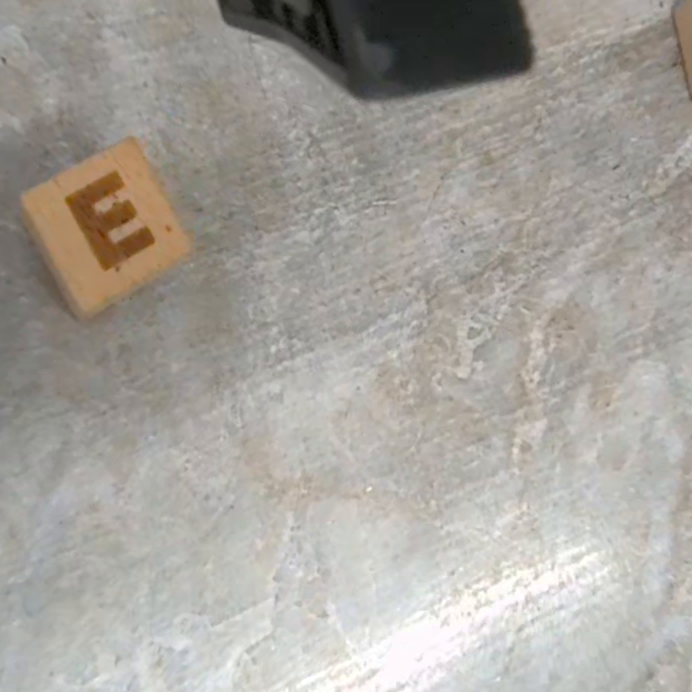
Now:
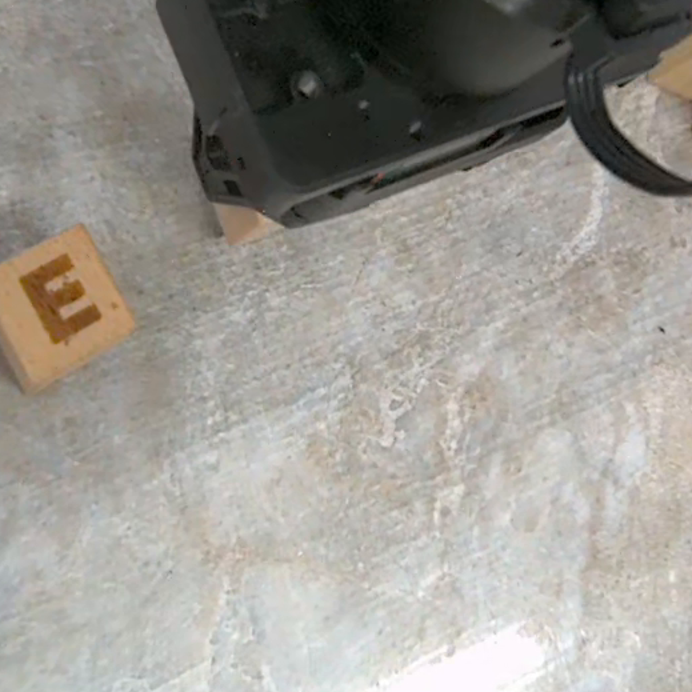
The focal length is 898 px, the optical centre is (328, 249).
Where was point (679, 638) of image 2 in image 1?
out of view
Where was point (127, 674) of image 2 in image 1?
[187, 609]
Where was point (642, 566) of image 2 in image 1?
out of view
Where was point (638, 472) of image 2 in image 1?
out of view
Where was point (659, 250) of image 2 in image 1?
out of view
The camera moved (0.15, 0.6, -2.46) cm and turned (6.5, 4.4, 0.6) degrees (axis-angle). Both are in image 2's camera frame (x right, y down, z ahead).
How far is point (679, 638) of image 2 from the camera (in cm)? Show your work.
Same point in image 1: out of view, so can't triangulate
Depth: about 30.9 cm
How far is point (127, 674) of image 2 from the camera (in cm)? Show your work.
Same point in image 1: (187, 609)
Lens distortion: small, but non-square pixels can throw off triangulation
Depth: about 24.3 cm
